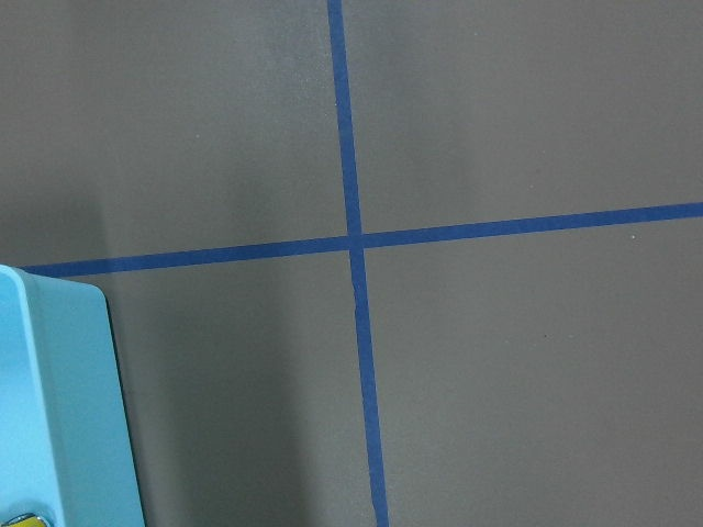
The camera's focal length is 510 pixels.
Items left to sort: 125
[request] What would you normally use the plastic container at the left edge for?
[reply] holding or storing things
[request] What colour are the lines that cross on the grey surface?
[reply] dark blue
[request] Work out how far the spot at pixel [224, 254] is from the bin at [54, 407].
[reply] about 5.4 inches
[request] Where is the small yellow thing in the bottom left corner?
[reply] It is inside the light blue bin.
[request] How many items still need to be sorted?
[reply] 125 items
